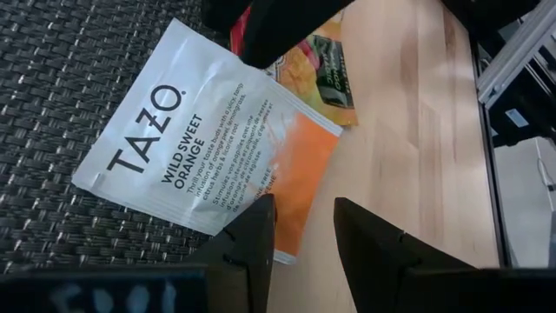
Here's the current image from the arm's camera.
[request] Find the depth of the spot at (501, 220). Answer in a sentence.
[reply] I'd estimate 22.7 centimetres.
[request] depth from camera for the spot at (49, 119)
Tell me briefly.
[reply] Roughly 8.1 centimetres.
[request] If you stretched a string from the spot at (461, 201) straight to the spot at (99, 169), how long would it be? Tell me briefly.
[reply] Approximately 22.3 centimetres.
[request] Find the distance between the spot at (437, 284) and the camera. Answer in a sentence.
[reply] The spot at (437, 284) sits about 4.9 centimetres away.
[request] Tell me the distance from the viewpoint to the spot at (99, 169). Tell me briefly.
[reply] Looks like 8.3 centimetres.
